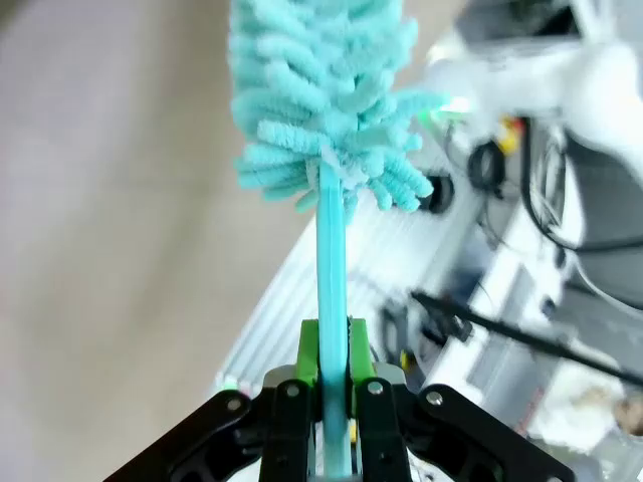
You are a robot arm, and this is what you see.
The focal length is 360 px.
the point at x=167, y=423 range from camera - 14.0 inches.
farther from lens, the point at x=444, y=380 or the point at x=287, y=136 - The point at x=444, y=380.
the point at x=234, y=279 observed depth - 14.5 inches.
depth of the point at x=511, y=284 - 34.2 inches.
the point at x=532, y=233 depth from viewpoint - 34.6 inches.
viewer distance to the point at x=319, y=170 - 4.6 inches.
